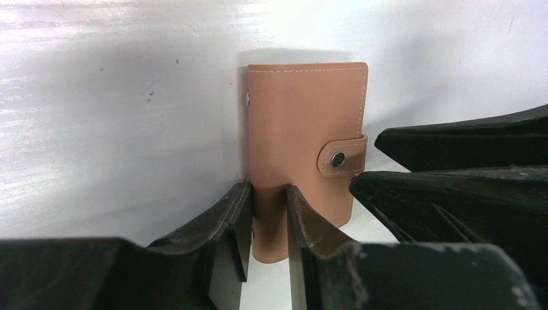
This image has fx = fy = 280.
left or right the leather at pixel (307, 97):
right
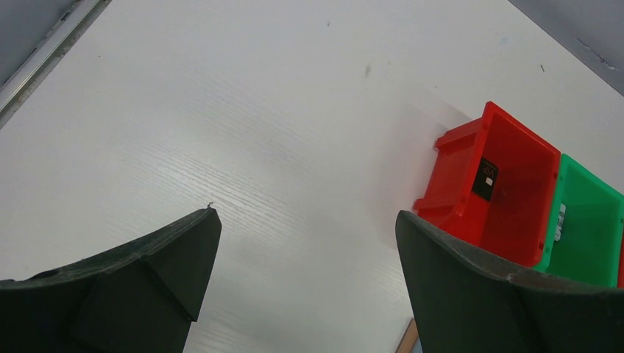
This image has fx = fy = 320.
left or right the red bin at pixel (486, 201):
right
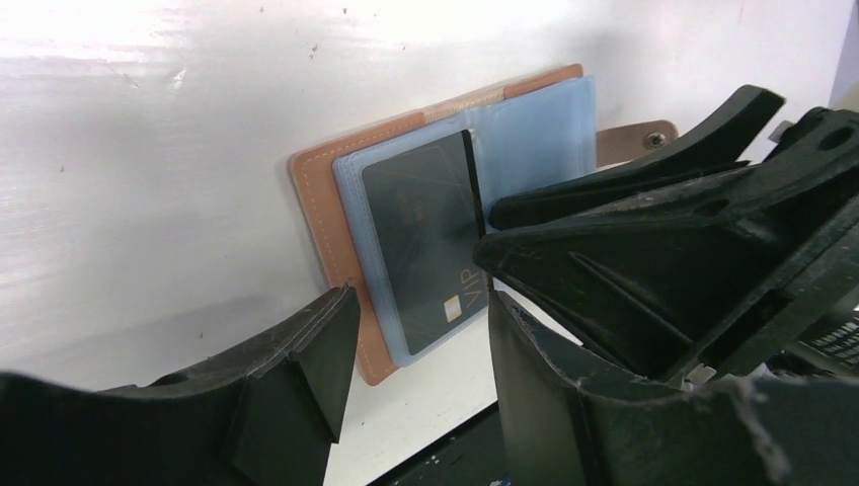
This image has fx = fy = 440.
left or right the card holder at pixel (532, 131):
right
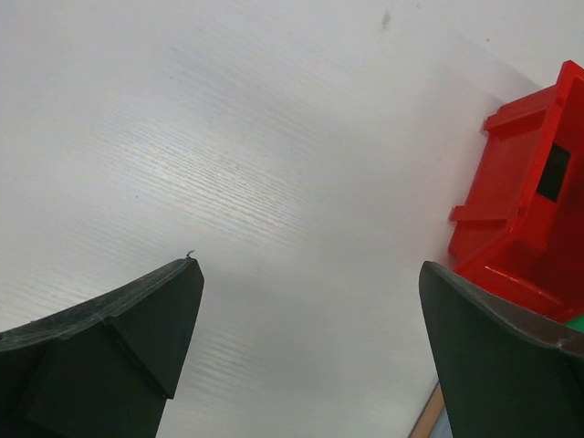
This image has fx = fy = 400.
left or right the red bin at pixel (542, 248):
right
